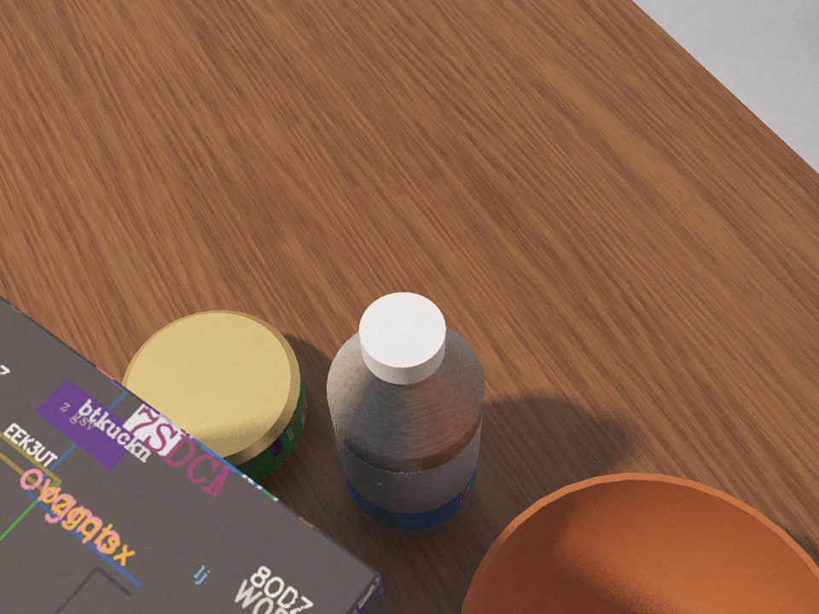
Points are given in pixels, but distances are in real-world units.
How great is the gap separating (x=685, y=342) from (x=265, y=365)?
21.5 cm

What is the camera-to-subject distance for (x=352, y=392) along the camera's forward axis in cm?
34.0

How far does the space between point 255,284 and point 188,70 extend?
172mm

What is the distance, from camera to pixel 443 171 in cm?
53.8

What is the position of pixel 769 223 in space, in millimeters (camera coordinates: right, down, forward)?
(201, -46, 514)

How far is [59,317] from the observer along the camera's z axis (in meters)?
0.493

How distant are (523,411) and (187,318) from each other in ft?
0.563

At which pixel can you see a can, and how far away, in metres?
[225,386], 0.430 metres

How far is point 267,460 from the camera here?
428 millimetres

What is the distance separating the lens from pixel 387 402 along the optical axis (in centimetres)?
33.1

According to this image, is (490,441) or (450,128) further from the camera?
(450,128)

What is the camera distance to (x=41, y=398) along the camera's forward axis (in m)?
0.227

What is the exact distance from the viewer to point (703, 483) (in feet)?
1.435

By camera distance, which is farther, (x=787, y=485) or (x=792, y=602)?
(x=787, y=485)

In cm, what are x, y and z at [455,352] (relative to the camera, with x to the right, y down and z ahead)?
(1.7, 1.7, 34.3)

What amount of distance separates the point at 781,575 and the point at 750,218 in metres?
0.219

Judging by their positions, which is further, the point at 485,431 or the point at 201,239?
the point at 201,239

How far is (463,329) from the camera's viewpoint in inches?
19.03
